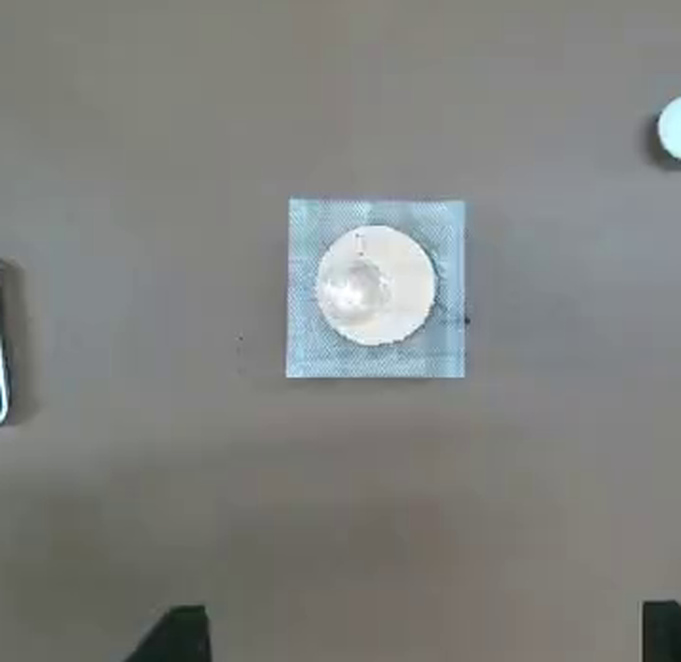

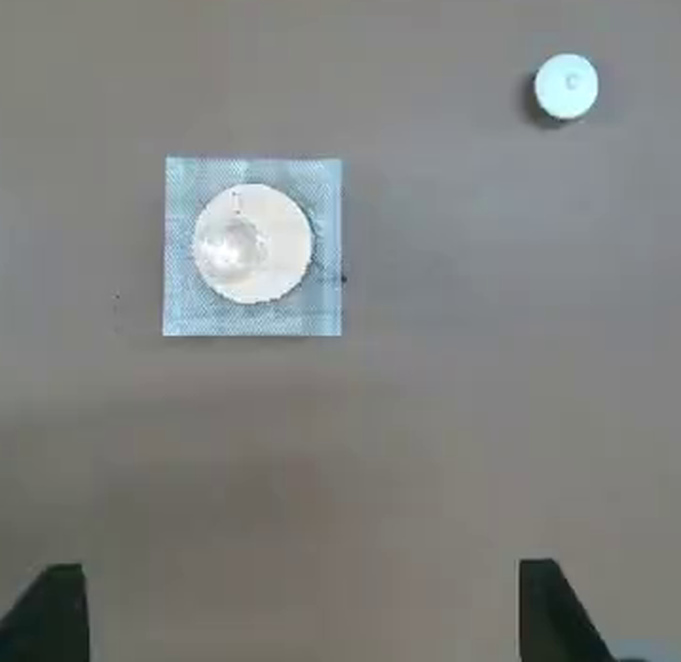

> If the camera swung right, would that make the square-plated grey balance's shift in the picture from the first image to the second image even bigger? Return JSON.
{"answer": "yes"}
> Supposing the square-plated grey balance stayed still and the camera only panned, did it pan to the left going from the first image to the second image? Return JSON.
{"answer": "no"}
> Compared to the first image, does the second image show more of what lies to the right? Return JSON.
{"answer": "yes"}
